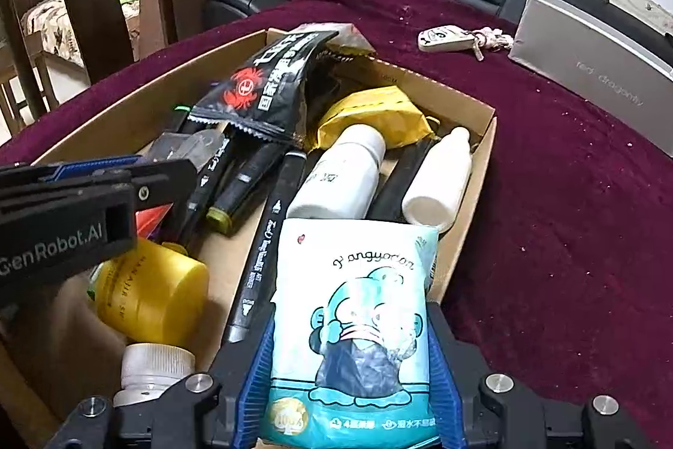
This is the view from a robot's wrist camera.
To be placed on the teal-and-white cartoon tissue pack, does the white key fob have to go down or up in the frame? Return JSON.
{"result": "down"}

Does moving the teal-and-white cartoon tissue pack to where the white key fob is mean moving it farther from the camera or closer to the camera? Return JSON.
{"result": "farther"}

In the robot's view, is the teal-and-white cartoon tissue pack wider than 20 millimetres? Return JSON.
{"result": true}

